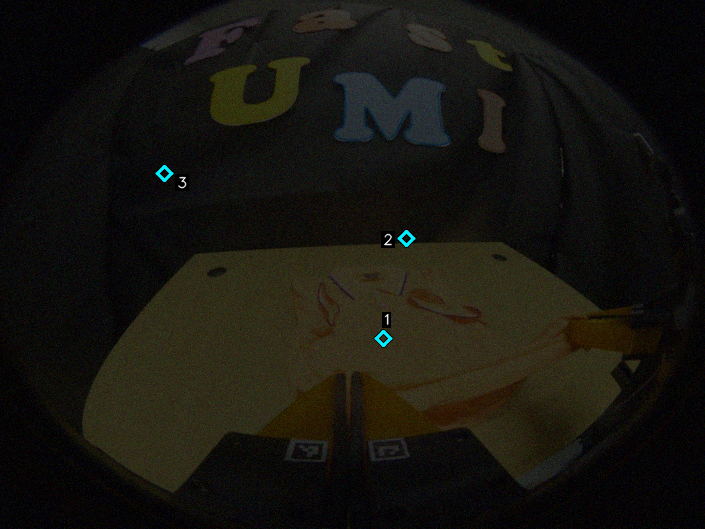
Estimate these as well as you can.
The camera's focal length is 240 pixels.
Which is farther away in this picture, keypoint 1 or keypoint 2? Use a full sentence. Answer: Depth comparison of keypoint 1 and keypoint 2: the farther is keypoint 2.
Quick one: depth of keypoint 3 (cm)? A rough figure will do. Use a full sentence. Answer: Judging by eye, keypoint 3 is 58 centimeters from the camera.
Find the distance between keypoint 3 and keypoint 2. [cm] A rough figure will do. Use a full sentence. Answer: The vector from keypoint 3 to keypoint 2 has a length of 94 centimeters.
